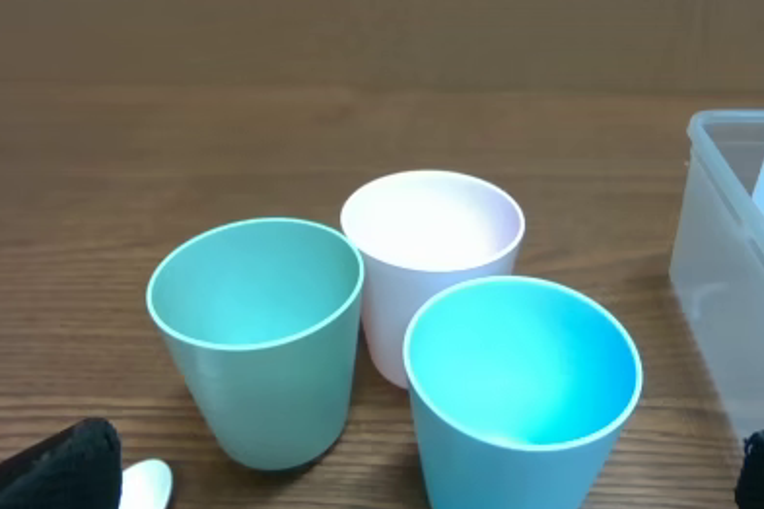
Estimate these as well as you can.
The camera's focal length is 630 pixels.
the teal cup located at (253, 288) span across (cm): 6.6
the white spoon depth estimate (cm): 25.0
camera-to-teal cup located at (253, 288) distance (cm): 27.6
approx. length of the teal cup located at (253, 288) (cm): 9.9
